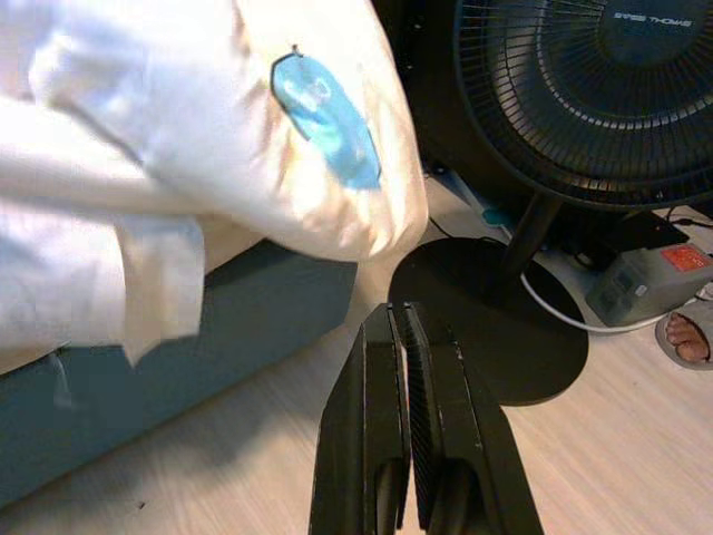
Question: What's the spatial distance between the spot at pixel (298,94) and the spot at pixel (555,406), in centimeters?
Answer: ~61.2 cm

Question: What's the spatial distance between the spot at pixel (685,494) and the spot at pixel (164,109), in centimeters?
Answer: ~76.7 cm

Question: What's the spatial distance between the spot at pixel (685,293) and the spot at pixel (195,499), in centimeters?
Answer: ~82.1 cm

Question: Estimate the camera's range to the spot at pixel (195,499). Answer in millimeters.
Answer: 521 mm, roughly.

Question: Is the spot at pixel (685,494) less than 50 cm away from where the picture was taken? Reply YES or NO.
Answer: NO

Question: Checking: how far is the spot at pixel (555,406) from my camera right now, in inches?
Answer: I'd say 26.4 in.

